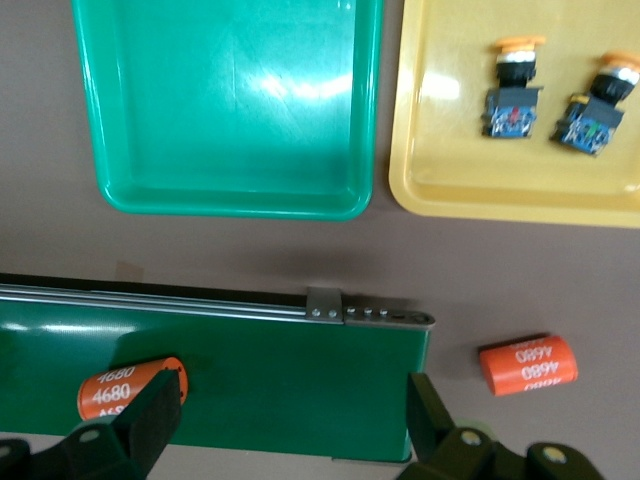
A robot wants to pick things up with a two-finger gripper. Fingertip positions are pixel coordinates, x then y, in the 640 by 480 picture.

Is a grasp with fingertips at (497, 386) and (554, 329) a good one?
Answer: No

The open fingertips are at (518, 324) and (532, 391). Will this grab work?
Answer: Yes

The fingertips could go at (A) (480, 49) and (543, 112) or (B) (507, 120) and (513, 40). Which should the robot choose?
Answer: A

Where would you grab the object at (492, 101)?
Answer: [[475, 80], [543, 97]]

